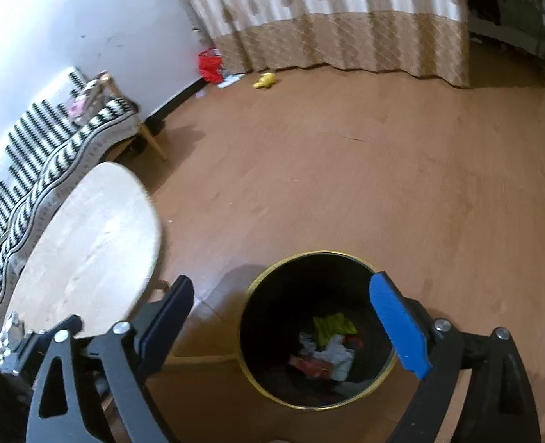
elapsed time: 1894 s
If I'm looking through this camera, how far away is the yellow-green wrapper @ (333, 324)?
19.5 in
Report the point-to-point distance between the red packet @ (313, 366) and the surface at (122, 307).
16.3 in
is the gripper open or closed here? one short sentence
The gripper is open.
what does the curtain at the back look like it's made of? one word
Fabric
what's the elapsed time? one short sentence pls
The elapsed time is 1894 s.
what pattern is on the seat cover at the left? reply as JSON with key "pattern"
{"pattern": "black and white stripes"}
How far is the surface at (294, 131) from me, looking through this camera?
40.3 in
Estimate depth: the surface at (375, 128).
34.3 in
